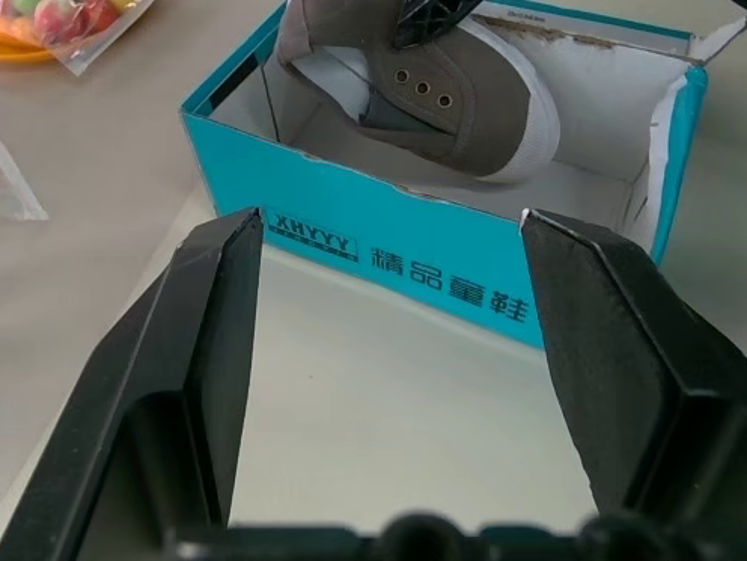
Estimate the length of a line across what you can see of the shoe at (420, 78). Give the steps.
Real size ≈ 13.1 cm
Edges: (287, 7), (555, 150)
Apparent size = sqrt((555 - 287)^2 + (150 - 7)^2) = 304 px
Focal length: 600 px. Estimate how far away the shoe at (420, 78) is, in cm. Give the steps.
Depth = focal length * real size / apparent size = 600 * 13.1 / 304 = 25.9 cm
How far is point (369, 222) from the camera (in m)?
0.240
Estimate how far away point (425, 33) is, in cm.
23.8
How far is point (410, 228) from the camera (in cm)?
23.0
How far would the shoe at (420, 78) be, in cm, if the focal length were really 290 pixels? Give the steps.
Depth = focal length * real size / apparent size = 290 * 13.1 / 304 = 12.5 cm
